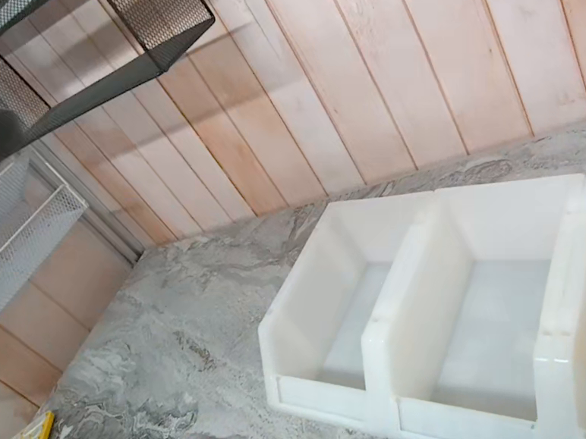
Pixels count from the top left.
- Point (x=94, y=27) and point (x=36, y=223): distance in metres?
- About 0.257 metres.
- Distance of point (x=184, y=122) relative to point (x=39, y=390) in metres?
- About 0.448 metres.
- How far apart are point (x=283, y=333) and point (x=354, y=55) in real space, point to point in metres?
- About 0.311 metres.
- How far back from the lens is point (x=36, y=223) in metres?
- About 0.735 metres.
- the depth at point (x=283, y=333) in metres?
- About 0.442 metres.
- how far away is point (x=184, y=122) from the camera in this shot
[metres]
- About 0.743 metres.
